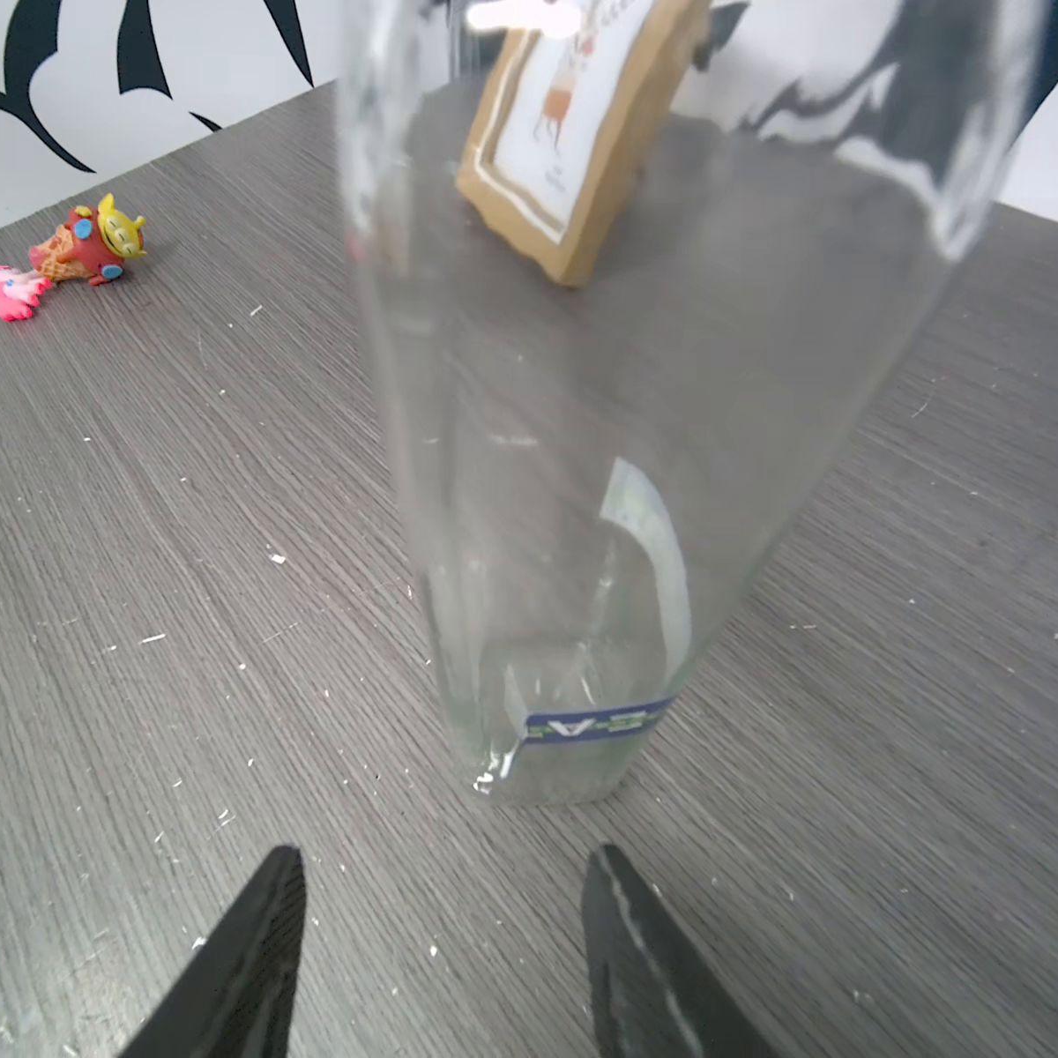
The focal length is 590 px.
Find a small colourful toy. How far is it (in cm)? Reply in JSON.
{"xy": [93, 244], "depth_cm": 38.9}
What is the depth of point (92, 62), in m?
0.493
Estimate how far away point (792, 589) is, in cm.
22.3
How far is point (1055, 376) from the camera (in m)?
0.271
